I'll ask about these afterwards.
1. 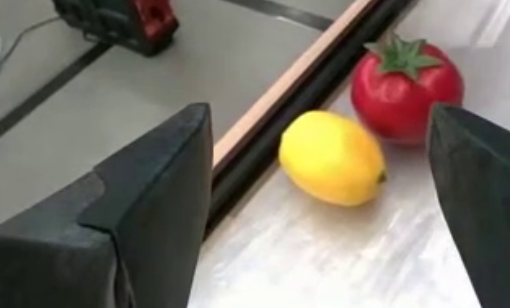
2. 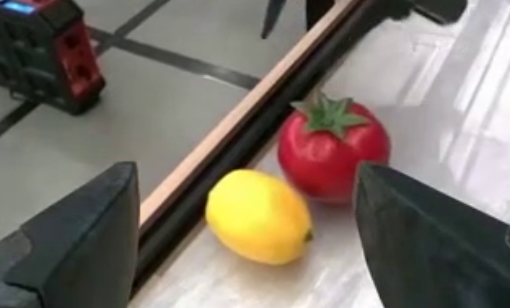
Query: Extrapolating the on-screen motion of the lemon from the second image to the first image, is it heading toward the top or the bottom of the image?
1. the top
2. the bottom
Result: 1
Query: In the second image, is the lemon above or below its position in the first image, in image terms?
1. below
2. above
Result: 1
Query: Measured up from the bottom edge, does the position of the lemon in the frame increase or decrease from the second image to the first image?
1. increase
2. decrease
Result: 1
